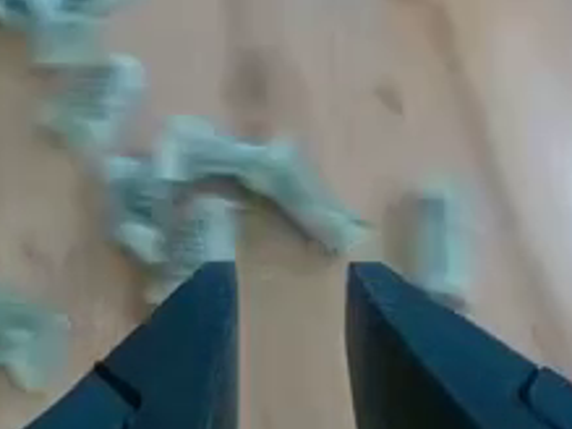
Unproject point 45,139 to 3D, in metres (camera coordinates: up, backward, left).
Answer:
(0.029, -0.326, 0.094)

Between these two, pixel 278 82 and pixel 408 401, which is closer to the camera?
pixel 408 401

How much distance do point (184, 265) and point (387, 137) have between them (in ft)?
0.418

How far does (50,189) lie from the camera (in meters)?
0.314

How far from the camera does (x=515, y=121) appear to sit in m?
0.419

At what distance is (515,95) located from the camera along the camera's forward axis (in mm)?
429

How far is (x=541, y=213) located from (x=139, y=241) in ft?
0.619

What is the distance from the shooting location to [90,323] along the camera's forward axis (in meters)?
0.291

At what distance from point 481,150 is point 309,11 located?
0.106 m

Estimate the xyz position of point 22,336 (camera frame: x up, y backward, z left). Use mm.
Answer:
(-39, -274, 86)

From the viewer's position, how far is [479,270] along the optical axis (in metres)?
0.360

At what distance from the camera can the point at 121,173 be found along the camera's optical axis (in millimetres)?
321

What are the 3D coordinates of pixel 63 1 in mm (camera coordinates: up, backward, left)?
(92, -356, 96)

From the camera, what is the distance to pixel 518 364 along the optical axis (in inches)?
3.18

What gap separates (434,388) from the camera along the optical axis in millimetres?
80

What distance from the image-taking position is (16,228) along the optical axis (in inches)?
11.83

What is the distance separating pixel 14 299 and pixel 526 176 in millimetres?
237

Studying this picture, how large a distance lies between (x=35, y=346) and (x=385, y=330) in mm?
207

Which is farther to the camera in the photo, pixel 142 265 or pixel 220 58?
pixel 220 58

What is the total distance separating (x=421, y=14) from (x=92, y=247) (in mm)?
227

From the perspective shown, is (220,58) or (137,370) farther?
(220,58)

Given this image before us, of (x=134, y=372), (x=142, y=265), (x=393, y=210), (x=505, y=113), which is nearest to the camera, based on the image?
(x=134, y=372)

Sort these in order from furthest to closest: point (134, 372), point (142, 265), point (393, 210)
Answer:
point (393, 210)
point (142, 265)
point (134, 372)
